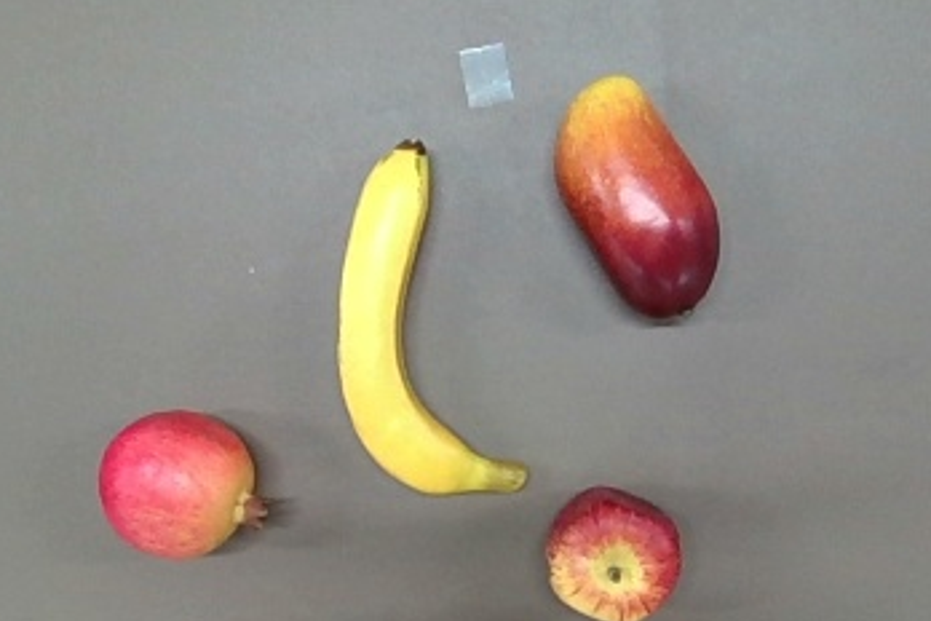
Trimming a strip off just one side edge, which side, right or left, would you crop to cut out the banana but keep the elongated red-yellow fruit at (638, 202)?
left
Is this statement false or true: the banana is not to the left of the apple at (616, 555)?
false
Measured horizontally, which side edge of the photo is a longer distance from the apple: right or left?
left
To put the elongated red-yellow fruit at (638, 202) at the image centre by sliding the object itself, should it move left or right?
left
